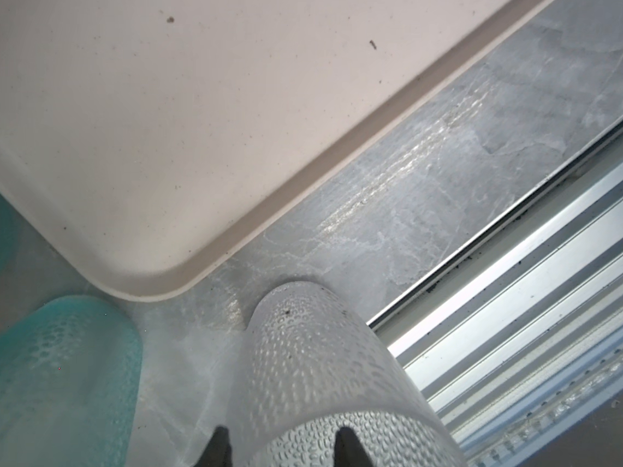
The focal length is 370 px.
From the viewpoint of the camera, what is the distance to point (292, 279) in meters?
0.19

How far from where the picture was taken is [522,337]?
0.754 ft

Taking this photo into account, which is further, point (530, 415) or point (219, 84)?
point (530, 415)

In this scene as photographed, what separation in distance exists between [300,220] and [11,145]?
0.13 m

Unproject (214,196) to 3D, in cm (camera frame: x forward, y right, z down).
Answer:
(16.6, -4.6, -1.6)

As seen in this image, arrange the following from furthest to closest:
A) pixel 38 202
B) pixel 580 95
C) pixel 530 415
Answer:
pixel 530 415
pixel 580 95
pixel 38 202

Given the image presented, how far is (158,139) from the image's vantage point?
15.5 centimetres

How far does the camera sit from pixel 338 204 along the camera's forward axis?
18.2 centimetres

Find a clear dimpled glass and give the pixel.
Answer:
[313,361]

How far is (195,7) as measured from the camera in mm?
144

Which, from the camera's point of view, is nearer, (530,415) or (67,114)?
(67,114)

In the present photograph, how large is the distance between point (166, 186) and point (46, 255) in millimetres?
66

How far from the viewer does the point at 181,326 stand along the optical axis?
18.6cm

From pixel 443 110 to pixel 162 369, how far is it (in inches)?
7.39

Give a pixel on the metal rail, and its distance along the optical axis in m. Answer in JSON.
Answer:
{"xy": [568, 288], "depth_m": 0.225}

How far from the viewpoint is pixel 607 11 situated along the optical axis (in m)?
0.18

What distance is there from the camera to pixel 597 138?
0.652 ft

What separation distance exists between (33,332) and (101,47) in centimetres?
10.9

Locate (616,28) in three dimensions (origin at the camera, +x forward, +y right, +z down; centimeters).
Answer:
(18.2, 13.9, -8.8)
